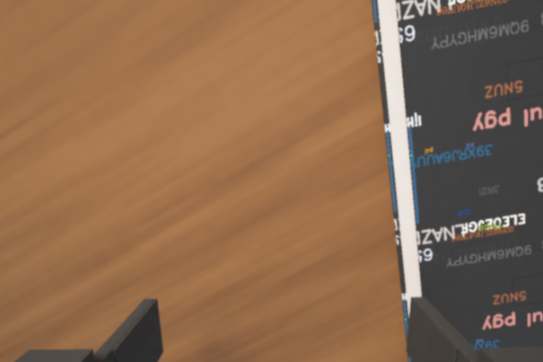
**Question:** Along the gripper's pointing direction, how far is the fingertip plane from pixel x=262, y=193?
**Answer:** 19 mm

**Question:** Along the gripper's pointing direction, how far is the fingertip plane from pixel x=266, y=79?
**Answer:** 20 mm

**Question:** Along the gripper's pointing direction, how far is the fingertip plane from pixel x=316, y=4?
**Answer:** 21 mm

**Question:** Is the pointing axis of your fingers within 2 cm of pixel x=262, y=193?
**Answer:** nope

